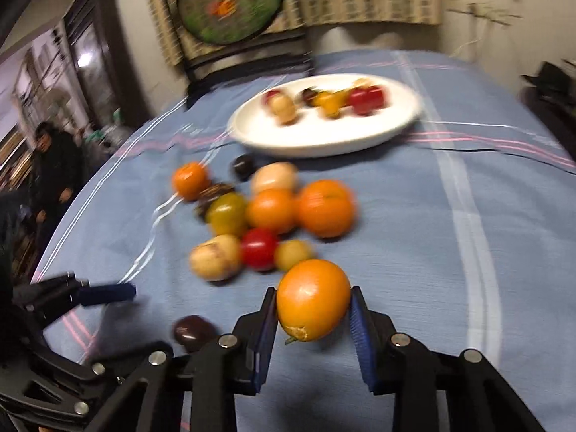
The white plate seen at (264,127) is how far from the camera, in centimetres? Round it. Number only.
33
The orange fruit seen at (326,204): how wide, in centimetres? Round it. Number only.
4
